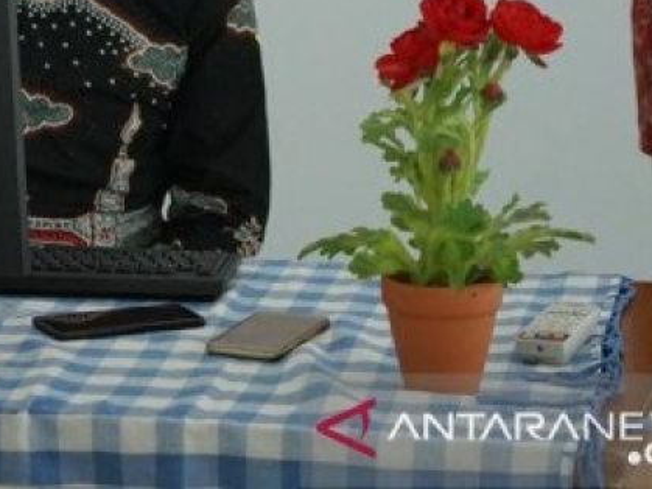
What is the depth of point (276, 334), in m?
4.266
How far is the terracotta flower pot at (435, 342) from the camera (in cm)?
403.5
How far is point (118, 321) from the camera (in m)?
4.348
